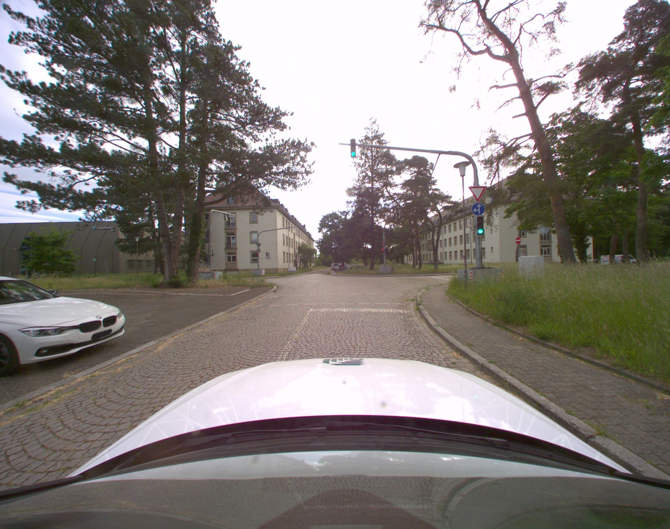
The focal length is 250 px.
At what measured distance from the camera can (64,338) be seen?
13.1ft

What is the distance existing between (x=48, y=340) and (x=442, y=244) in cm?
7508

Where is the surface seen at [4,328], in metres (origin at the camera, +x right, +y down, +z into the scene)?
(-5.09, 0.98, 3.80)

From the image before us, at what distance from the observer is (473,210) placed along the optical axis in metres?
11.6

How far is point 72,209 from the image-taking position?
1102 centimetres

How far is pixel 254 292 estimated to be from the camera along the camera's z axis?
46.9ft

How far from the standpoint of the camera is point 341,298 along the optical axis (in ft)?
35.4

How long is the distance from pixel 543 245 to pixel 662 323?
53.3 m

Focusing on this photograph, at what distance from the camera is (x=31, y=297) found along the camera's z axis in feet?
15.9

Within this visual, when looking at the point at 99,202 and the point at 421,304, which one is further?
the point at 99,202

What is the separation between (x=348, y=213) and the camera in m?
41.3

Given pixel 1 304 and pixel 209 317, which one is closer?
pixel 1 304

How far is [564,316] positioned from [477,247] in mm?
54246

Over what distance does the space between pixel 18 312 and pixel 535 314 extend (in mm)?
9049

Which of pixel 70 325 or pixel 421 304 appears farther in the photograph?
pixel 421 304

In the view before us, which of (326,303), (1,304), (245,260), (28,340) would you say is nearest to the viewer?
(28,340)

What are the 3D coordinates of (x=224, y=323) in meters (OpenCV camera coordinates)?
(-3.22, 1.66, 7.02)

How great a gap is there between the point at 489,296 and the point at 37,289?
10225 millimetres

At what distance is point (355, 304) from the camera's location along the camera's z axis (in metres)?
9.34

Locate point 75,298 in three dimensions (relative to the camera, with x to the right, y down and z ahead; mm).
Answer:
(-5191, 685, 4930)

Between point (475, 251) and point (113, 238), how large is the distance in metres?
70.2

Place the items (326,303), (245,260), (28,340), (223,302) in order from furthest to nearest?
(245,260)
(223,302)
(326,303)
(28,340)

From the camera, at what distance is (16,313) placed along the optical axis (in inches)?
152
